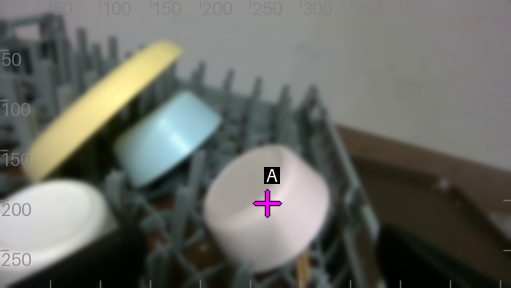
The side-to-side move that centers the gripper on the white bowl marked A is 0.8 cm right.
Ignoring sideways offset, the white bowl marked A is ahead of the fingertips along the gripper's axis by 8.2 cm.
